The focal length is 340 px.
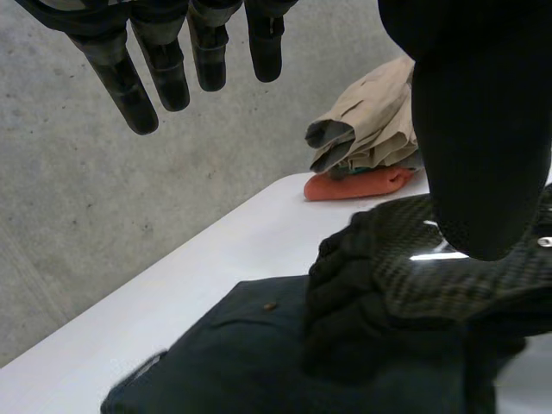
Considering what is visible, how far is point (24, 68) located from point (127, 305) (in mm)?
436

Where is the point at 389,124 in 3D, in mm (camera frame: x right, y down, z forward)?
(176, -133, 527)

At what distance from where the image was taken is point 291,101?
1.062m

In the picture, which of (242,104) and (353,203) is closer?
(353,203)

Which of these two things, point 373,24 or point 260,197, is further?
point 373,24

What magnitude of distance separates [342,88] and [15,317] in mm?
1178

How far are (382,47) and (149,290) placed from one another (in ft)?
4.766

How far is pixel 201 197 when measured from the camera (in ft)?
2.667

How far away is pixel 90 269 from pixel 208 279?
254 mm

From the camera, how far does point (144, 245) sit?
70.7cm

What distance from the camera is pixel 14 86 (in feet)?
1.819

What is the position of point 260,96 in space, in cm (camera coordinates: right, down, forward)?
(-4.8, -32.4, 96.3)

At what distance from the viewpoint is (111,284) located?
65.8cm

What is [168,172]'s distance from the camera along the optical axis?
75.2cm

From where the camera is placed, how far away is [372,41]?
1.450 metres

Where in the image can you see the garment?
(225, 354)

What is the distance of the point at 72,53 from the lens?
2.028 ft

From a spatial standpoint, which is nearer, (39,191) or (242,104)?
(39,191)
